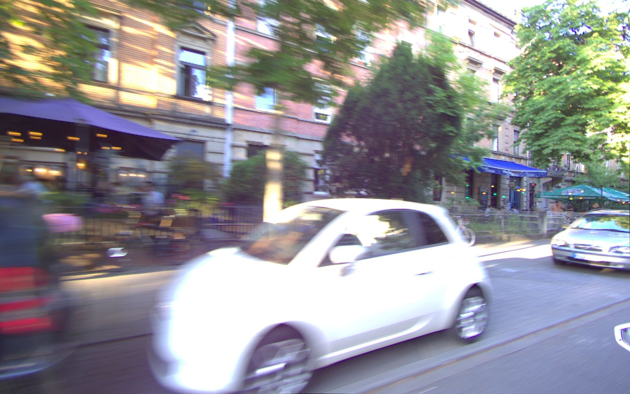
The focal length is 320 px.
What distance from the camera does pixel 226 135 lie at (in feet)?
47.0

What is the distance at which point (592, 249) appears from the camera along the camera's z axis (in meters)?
7.28

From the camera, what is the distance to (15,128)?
360 inches

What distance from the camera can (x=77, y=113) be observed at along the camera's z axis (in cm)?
716

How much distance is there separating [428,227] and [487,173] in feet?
78.7

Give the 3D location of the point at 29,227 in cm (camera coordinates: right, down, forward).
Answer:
(-203, 19, 228)

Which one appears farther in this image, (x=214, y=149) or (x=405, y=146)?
(x=214, y=149)

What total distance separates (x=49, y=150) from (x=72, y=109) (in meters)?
5.38

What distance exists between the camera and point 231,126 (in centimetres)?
1439

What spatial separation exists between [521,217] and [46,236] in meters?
16.1

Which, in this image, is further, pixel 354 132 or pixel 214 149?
pixel 214 149

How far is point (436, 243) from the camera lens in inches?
133

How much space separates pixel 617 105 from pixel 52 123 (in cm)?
1925

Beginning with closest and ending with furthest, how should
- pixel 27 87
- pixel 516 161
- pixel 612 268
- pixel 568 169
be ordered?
pixel 27 87 < pixel 612 268 < pixel 516 161 < pixel 568 169

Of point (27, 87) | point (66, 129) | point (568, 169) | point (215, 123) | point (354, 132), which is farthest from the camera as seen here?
point (568, 169)

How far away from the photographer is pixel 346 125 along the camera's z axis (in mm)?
10906

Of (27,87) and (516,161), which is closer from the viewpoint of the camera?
(27,87)

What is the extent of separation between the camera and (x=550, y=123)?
16.4 meters

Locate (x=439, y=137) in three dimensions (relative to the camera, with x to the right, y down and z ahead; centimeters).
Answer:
(363, -178, 964)

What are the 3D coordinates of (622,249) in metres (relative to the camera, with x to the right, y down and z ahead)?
(6.64, 1.04, 7.02)

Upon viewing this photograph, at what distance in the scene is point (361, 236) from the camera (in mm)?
3896

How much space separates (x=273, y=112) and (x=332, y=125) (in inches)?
256

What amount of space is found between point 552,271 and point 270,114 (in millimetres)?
6864
